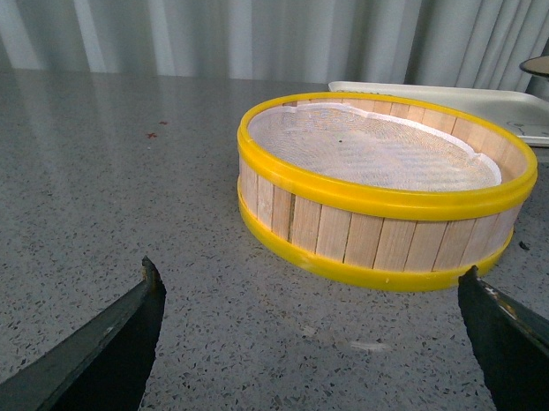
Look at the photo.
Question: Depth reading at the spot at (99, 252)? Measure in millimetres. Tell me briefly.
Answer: I'd estimate 228 mm.

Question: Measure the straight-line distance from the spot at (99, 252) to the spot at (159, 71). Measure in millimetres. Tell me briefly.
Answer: roughly 601 mm

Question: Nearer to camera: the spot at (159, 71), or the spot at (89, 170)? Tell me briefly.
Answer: The closer one is the spot at (89, 170).

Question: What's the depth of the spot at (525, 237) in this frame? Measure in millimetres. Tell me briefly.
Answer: It's 265 mm away.

